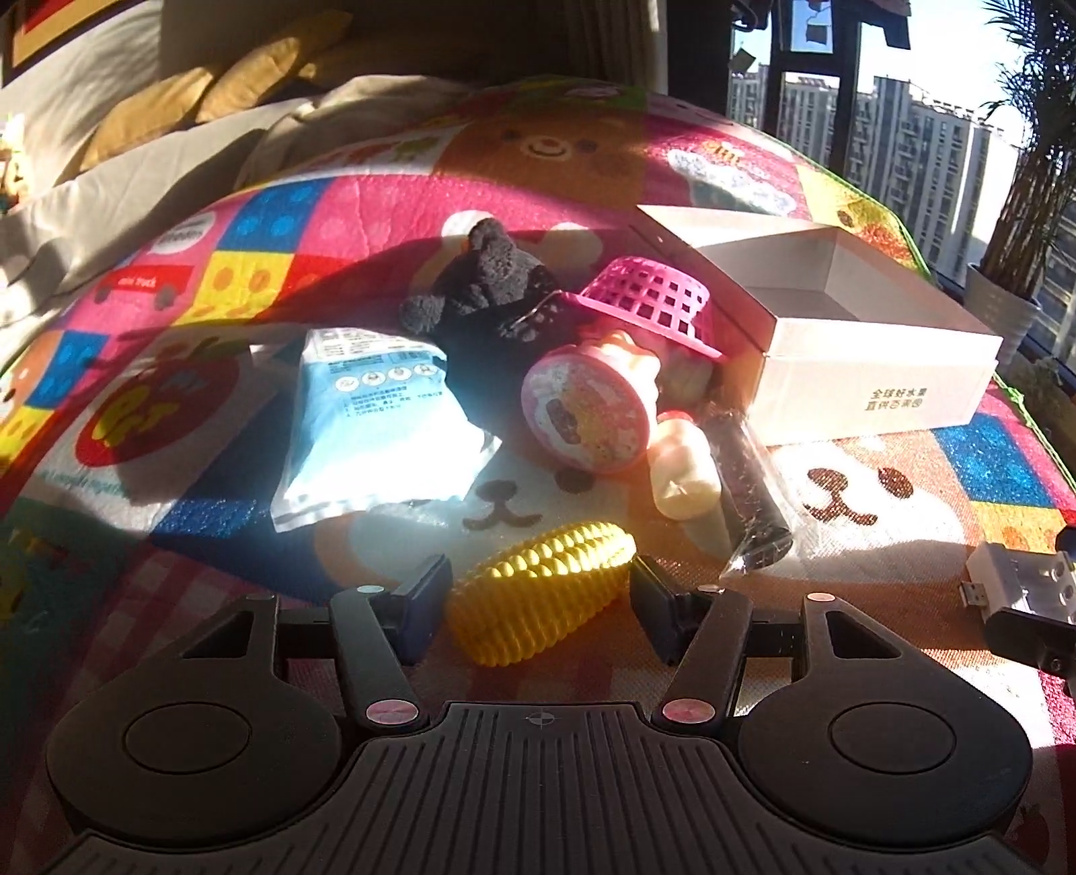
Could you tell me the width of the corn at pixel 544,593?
Approximately 30 millimetres.
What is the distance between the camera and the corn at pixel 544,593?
Approximately 135 millimetres.
